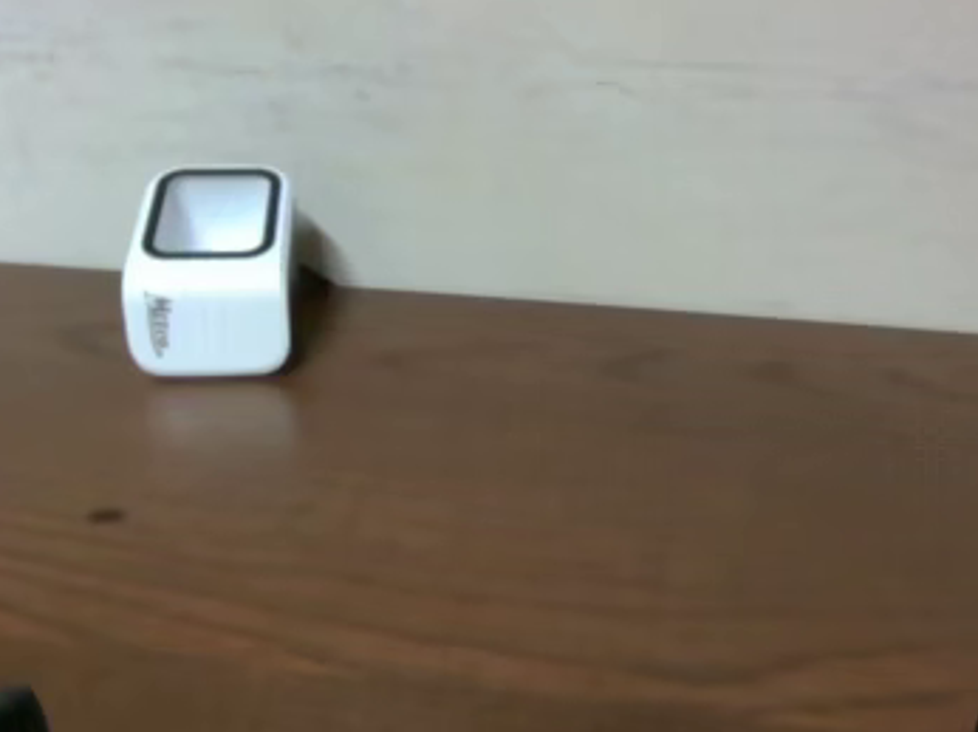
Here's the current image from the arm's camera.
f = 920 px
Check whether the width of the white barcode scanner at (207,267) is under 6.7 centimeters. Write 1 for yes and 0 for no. 0
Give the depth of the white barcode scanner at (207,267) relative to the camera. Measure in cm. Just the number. 48.0
